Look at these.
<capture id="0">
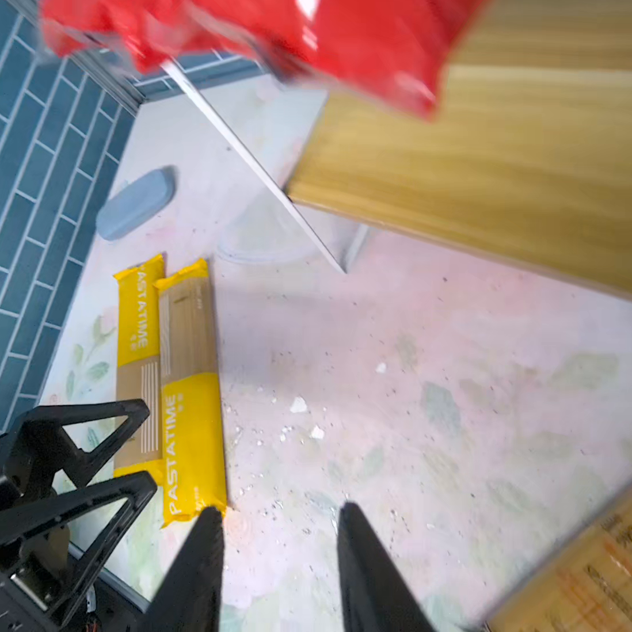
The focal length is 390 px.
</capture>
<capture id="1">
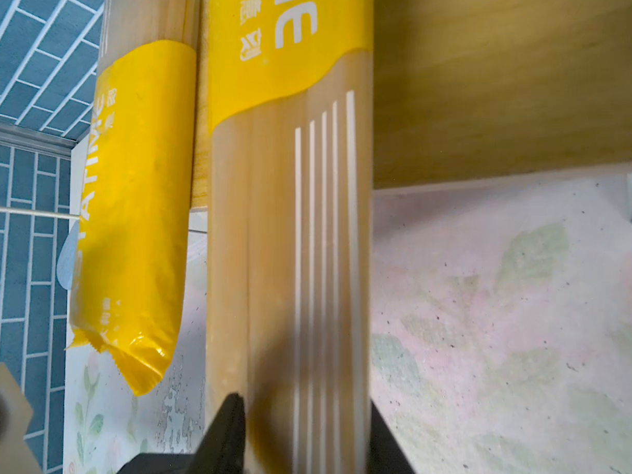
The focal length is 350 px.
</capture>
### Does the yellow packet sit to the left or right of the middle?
Left

